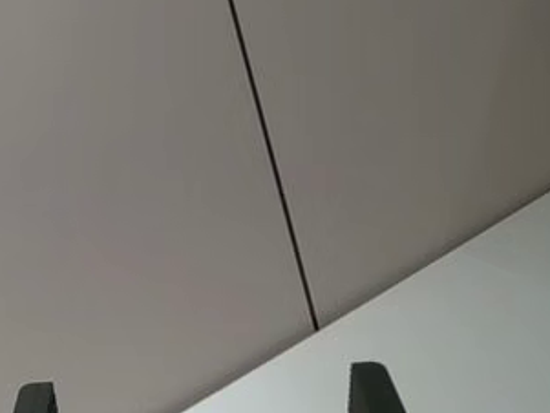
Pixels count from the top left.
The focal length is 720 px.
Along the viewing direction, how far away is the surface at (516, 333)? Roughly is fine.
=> 56cm
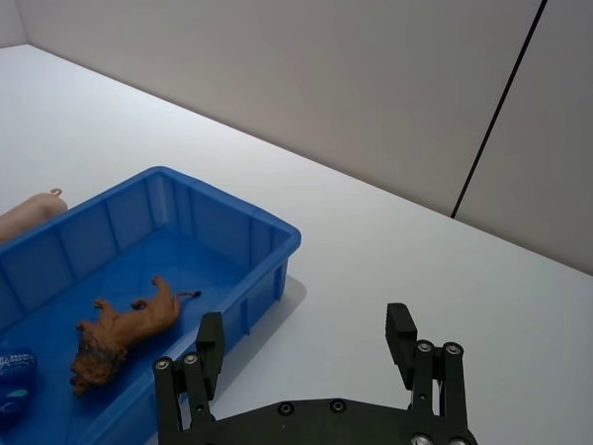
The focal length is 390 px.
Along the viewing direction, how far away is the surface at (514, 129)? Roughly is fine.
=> 40cm
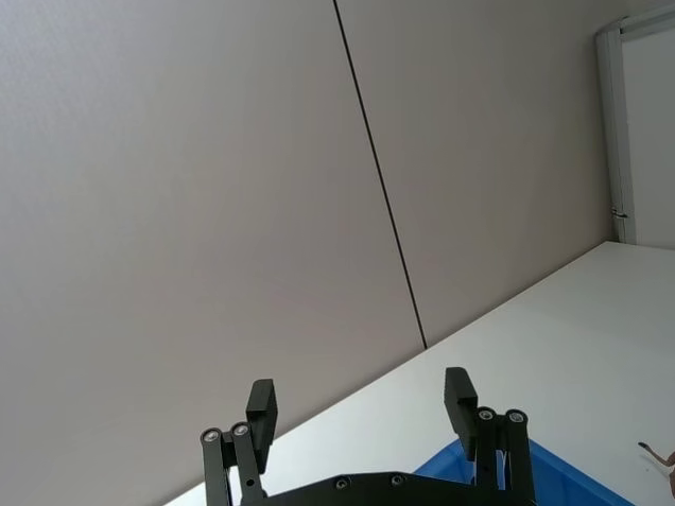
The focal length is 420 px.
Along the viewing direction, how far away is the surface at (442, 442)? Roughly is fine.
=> 44cm
